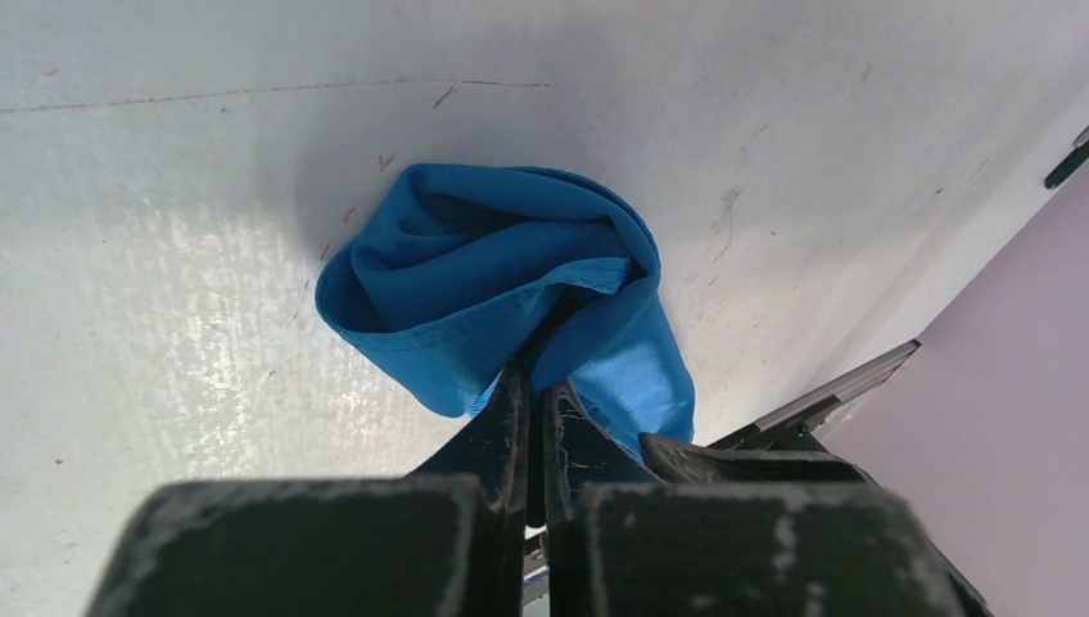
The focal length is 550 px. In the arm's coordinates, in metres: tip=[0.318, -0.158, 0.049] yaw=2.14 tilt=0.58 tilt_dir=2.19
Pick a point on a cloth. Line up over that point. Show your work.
Cloth: at (497, 266)
Where the gripper would land: (472, 288)
Offset right in the picture ≈ -0.005 m (as if seen from straight overhead; perspective puts the point's pixel right of the landing spot)
Offset up in the picture ≈ 0.035 m
Picture right, in the arm's axes = (cos(yaw), sin(yaw)) = (cos(2.14), sin(2.14)) = (-0.539, 0.842)
Picture up, in the arm's axes = (-sin(yaw), cos(yaw)) = (-0.842, -0.539)
Move = offset right * picture right + offset up * picture up = -0.005 * (-0.539, 0.842) + 0.035 * (-0.842, -0.539) = (-0.027, -0.023) m
Target = tip + move = (0.318, -0.158) + (-0.027, -0.023) = (0.291, -0.181) m
Length of the move = sqrt((-0.027)^2 + (-0.023)^2) = 0.035 m
Lined up before moving (within 0.02 m)? 0.035 >= 0.02, so no
